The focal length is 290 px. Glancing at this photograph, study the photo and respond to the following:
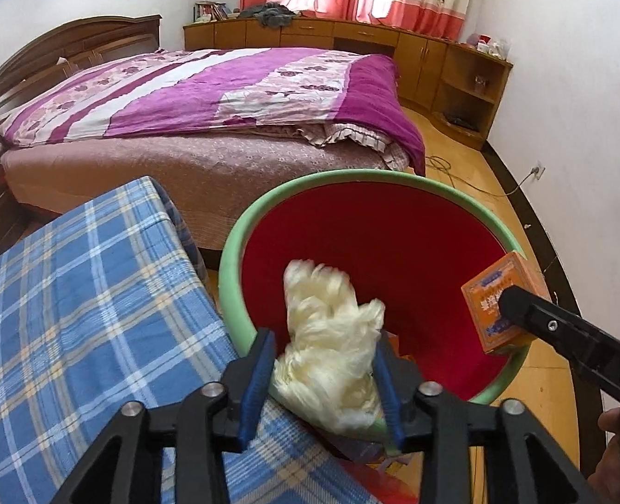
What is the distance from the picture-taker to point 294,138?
0.59 m

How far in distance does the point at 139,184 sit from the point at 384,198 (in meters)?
0.30

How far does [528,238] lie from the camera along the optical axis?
1.18m

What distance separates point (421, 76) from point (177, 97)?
2.31 metres

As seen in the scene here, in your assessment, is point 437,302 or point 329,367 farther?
point 437,302

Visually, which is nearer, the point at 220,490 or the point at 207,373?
the point at 220,490

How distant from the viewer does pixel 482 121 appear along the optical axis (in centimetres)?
186.9

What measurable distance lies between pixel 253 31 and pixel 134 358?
3.15 m

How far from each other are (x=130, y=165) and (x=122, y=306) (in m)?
0.61

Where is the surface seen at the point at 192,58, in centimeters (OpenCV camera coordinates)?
(-80.3, -129.6, 146.7)

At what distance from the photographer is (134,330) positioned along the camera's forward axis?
17.6cm

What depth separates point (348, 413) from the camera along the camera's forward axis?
0.12 m

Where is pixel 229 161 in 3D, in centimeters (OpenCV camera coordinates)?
(-17.7, -19.8, 58.6)

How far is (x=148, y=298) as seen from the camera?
197mm

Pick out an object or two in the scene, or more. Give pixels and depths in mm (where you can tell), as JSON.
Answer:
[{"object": "crumpled cream paper", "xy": [330, 350], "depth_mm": 123}, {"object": "purple quilt", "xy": [214, 96], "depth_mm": 622}, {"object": "blue plaid cloth", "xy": [75, 327]}]

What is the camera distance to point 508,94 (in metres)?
1.43

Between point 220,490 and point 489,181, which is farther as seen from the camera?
point 489,181

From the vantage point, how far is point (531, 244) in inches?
44.95
